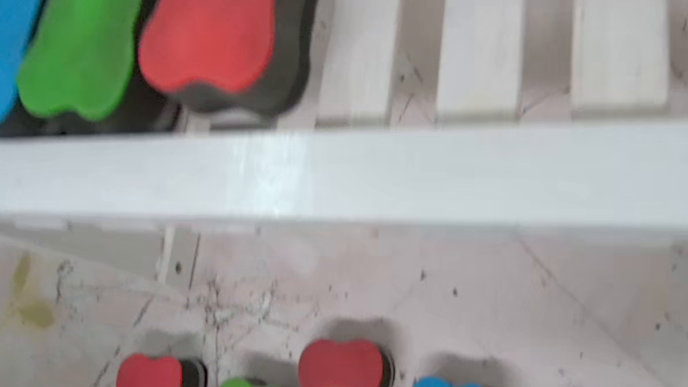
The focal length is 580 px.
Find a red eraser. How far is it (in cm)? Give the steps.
Location: (337, 365)
Edge pixels: (299, 366), (392, 368)
Apparent size = √((392 − 299)² + (368 − 366)²) = 93 px
Actual size ≈ 4.2 cm
Distance = focal length × actual size ÷ apparent size = 580 × 4.2 ÷ 93 = 26.2 cm
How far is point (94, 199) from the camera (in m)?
0.15
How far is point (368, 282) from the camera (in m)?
0.28
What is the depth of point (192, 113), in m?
0.15
